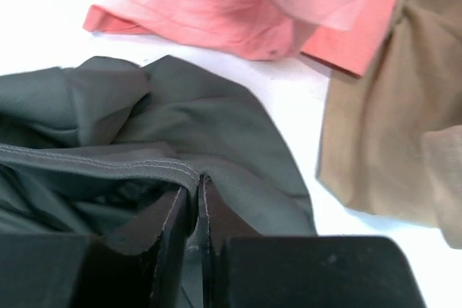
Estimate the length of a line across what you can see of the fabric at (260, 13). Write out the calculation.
Physical size ≈ 28.5 cm
Opposite edges: (88, 13), (390, 13)
Size in pixels = 390 - 88 = 302 px
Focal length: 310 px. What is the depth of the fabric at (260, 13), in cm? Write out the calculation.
Depth = focal length * physical size / size in pixels = 310 * 28.5 / 302 = 29.3 cm
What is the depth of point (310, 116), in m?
0.306
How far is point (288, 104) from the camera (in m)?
0.309
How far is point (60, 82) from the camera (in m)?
0.188
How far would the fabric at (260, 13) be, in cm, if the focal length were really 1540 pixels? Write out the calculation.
Depth = focal length * physical size / size in pixels = 1540 * 28.5 / 302 = 145.3 cm
